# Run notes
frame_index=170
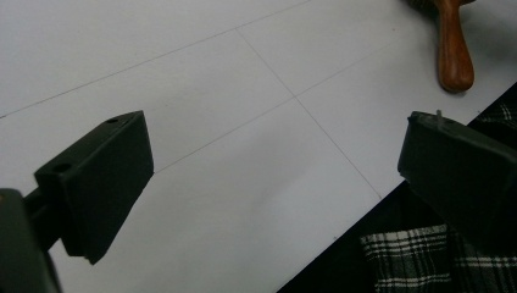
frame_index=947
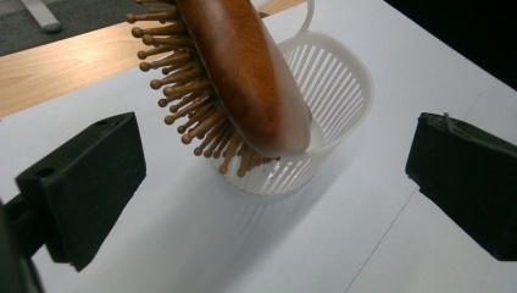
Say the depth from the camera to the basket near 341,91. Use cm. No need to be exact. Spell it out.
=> Twenty-four centimetres
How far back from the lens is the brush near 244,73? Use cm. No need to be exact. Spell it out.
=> Six centimetres
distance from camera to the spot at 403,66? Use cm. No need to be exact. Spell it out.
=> Forty centimetres
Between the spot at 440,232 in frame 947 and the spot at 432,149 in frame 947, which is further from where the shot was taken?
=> The spot at 440,232 in frame 947
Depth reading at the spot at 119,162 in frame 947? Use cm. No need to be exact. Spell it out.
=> Seven centimetres
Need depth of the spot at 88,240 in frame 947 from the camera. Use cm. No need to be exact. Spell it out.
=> Six centimetres
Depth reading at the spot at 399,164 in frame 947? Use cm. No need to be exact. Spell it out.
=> Thirty centimetres
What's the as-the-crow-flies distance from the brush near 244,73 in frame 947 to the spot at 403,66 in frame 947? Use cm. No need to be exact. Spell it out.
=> Forty-two centimetres
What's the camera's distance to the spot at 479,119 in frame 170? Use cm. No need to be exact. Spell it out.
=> Twenty-five centimetres
